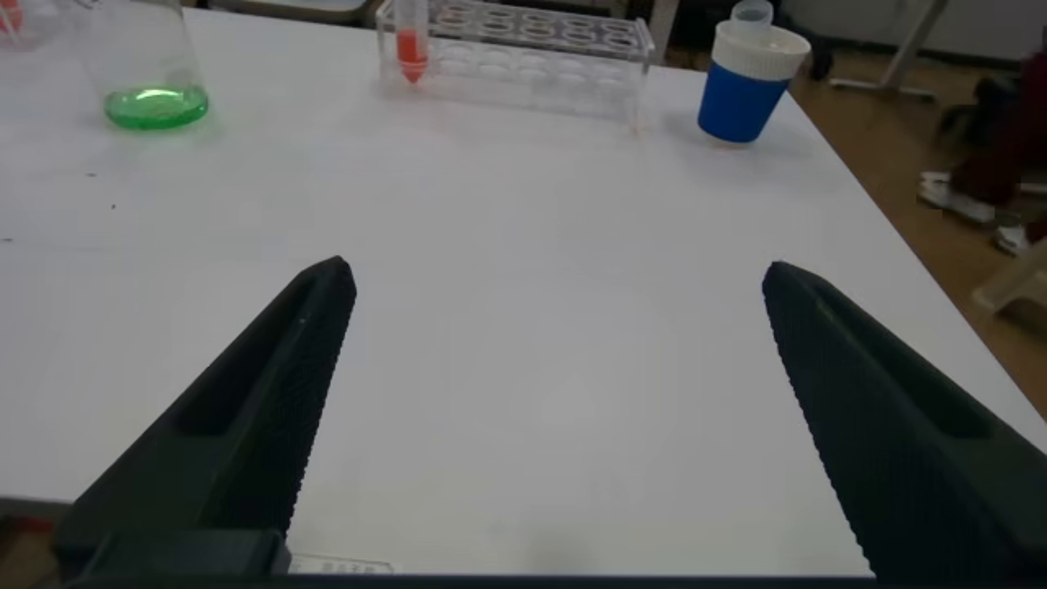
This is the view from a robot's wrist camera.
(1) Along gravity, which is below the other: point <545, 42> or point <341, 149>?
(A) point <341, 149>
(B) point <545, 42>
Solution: A
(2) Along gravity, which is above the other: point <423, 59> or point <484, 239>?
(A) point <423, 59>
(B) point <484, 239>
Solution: A
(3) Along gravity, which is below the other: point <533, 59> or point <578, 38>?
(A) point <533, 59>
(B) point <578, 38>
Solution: A
